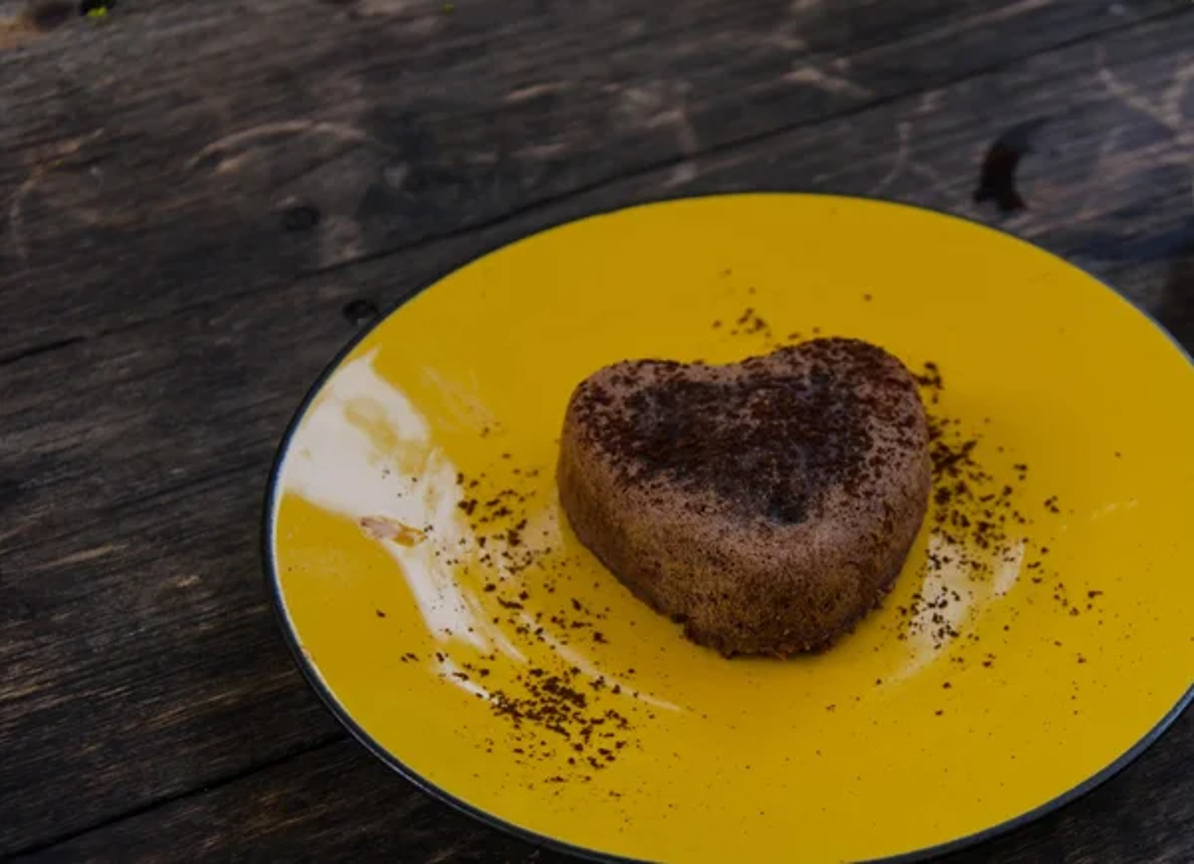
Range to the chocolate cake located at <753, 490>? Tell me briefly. The camera is 47.2 centimeters from the chocolate cake located at <753, 490>.
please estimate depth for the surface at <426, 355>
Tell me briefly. Somewhere near 52.0 centimeters.
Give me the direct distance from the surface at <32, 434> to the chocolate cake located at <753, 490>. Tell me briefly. That's roughly 19.3 centimeters.
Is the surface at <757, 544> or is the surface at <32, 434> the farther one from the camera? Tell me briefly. The more distant is the surface at <32, 434>.
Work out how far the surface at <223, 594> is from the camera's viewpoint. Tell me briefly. Roughly 51.5 centimeters.
